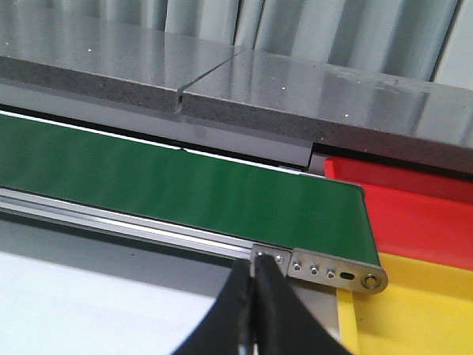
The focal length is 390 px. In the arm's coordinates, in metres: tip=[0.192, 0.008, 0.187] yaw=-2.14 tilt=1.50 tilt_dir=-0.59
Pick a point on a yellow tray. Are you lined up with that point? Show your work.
Yellow tray: pixel (435, 325)
Spot straight below the gripper: below the picture
Error right in the picture ≈ 0.195 m
Error up in the picture ≈ 0.184 m
Picture right, in the arm's axes = (cos(yaw), sin(yaw)) = (cos(-2.14), sin(-2.14)) = (-0.539, -0.842)
Picture up, in the arm's axes = (-sin(yaw), cos(yaw)) = (0.842, -0.539)
Move = error right * picture right + error up * picture up = 0.195 * (-0.539, -0.842) + 0.184 * (0.842, -0.539) = (0.050, -0.263) m
Target = tip + move = (0.192, 0.008) + (0.050, -0.263) = (0.242, -0.255) m
Distance to move = sqrt(0.050^2 + (-0.263)^2) = 0.268 m
Lined up (within 0.02 m)? 0.268 >= 0.02, so no
